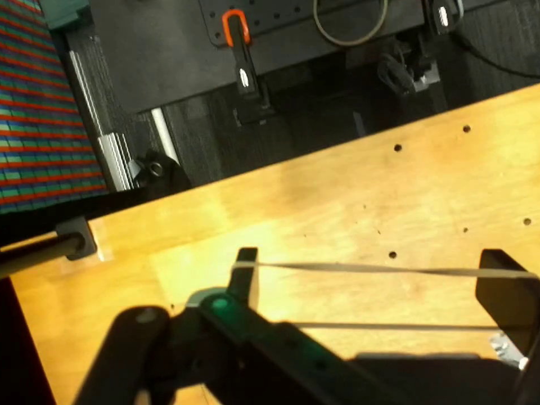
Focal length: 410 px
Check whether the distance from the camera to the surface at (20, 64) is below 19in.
No.
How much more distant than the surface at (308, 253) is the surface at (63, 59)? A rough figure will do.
33in.
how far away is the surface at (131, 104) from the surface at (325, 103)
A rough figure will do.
35in.
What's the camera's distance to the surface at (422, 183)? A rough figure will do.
19in.
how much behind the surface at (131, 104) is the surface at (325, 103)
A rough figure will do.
31in.
